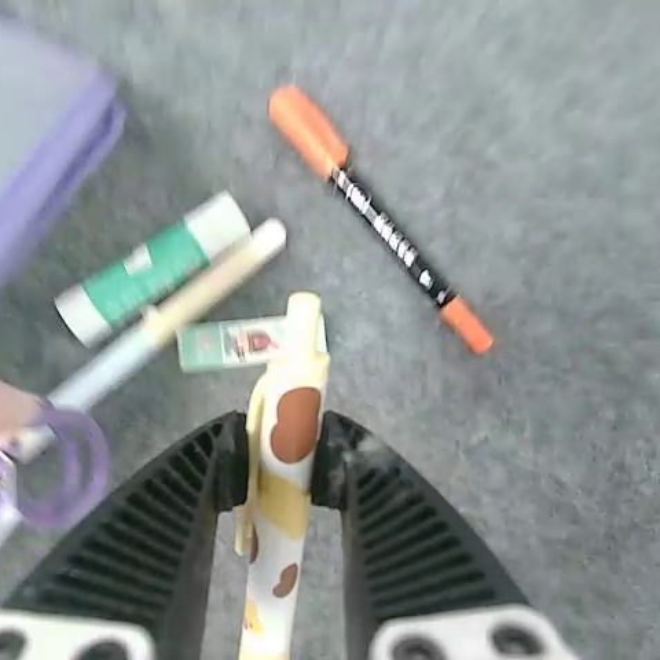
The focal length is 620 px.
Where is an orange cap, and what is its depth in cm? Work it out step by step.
Location: (299, 117)
Edges: (275, 90), (340, 167)
Apparent span = sqrt((340 - 275)^2 + (167 - 90)^2) = 101 px
Real span: about 4.2 cm
Distance from the camera = focal length * real span / apparent span = 620 * 4.2 / 101 = 25.8 cm
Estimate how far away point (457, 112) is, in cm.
28.1
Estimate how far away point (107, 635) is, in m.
0.073
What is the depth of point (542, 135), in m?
0.284
